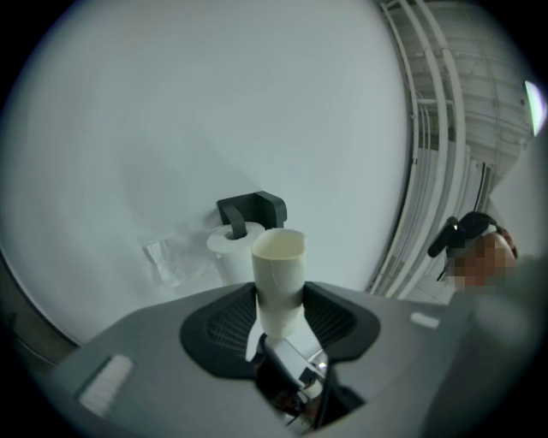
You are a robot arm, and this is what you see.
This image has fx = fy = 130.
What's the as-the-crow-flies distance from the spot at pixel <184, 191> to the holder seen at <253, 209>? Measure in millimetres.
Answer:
About 133 millimetres apart.
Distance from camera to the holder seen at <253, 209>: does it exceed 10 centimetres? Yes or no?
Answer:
yes
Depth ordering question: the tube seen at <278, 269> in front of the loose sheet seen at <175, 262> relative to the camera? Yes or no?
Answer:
yes
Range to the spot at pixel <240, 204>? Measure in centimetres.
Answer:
Looks like 24.7 centimetres.
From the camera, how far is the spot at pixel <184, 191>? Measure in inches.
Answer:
It's roughly 7.6 inches from the lens.
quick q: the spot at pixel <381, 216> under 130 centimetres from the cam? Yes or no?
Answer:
yes
